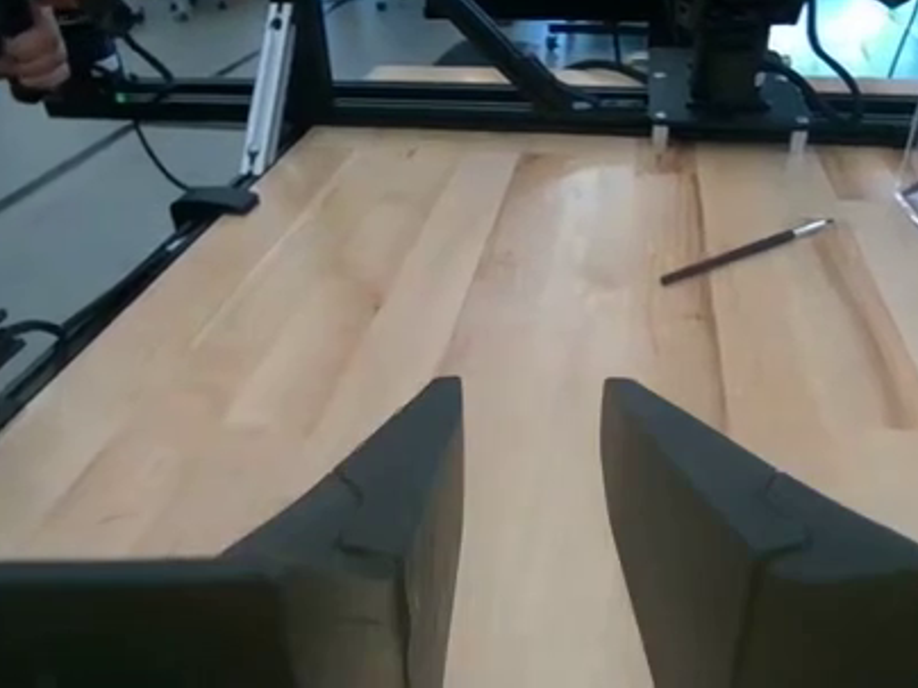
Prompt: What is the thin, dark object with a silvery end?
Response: It looks like a pen or a similar slim, stick-shaped tool.

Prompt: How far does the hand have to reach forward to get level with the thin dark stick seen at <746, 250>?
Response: 13.2 inches

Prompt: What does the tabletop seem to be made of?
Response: It seems to be made of light-coloured wood.

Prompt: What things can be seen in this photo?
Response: There are two dark gripper fingers, a table, a thin dark stick with a silvery end, a black metal frame, some black cables and part of a hand.

